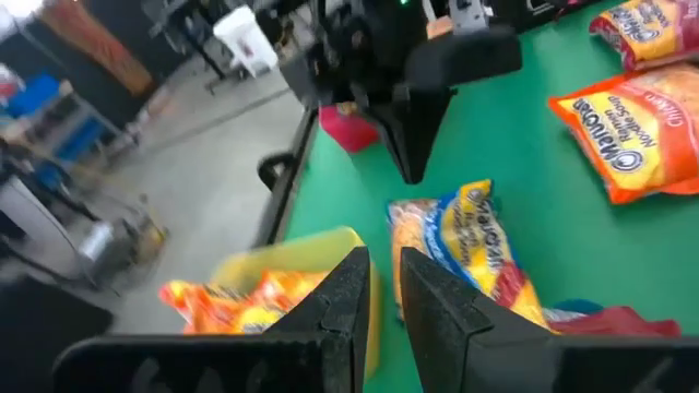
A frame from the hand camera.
Can you tell how far the point at (x=624, y=202) is from the camera? I need it in m. Tell me briefly.

It's about 0.28m away.

Guess how far the point at (x=250, y=158) is from the lens. I need it in m. Tell me briefly.

It's roughly 2.76m from the lens.

How do the point at (x=387, y=107) and the point at (x=91, y=92) compare, which is closer to the camera? Tell me briefly.

That's the point at (x=387, y=107).

